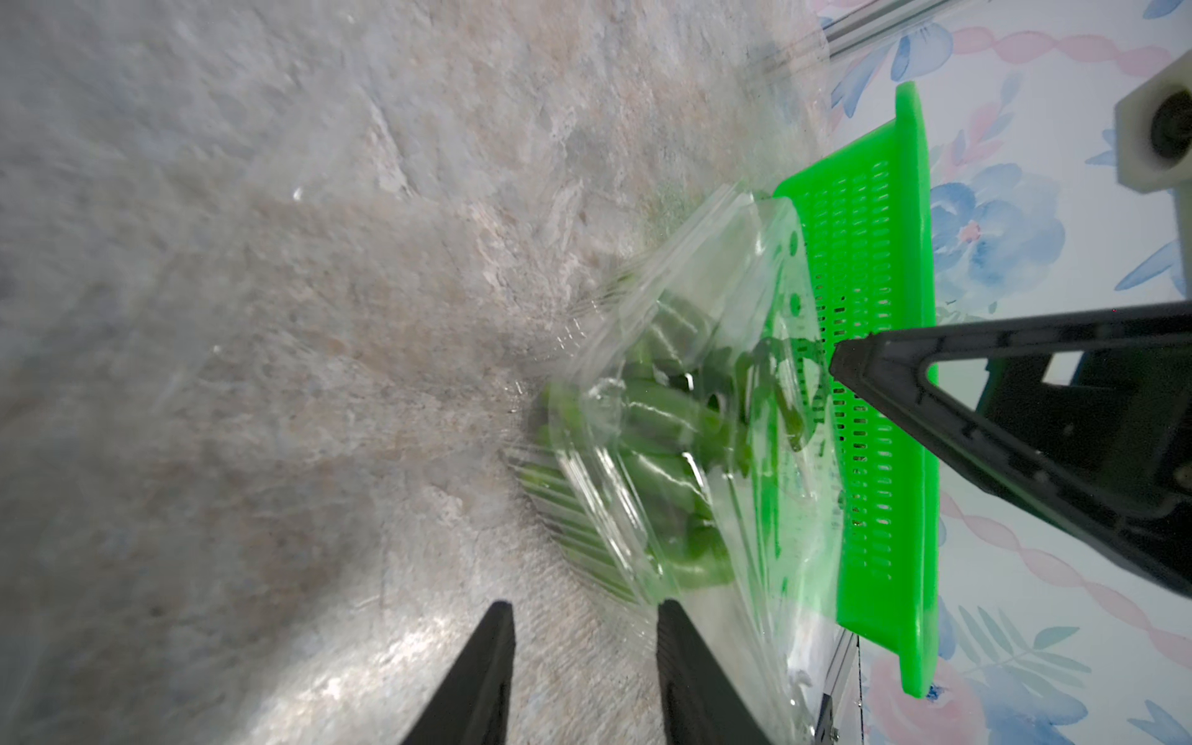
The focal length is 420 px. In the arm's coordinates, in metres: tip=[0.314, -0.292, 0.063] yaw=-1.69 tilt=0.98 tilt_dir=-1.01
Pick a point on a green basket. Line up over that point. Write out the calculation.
Green basket: pixel (858, 197)
Spot straight below the gripper: (467, 565)
Error right in the image ≈ 0.241 m
Error up in the image ≈ 0.174 m
Image right, in the arm's axes = (cos(yaw), sin(yaw)) = (cos(-1.69), sin(-1.69)) = (-0.119, -0.993)
Image up, in the arm's axes = (-sin(yaw), cos(yaw)) = (0.993, -0.119)
Move = error right · image right + error up · image up = 0.241 · (-0.119, -0.993) + 0.174 · (0.993, -0.119) = (0.144, -0.260) m
Goal = tip + move = (0.314, -0.292) + (0.144, -0.260) = (0.458, -0.552) m
Distance to move = √(0.144² + (-0.260)²) = 0.297 m
Lined up already (within 0.02 m)? 0.297 ≥ 0.02, so no
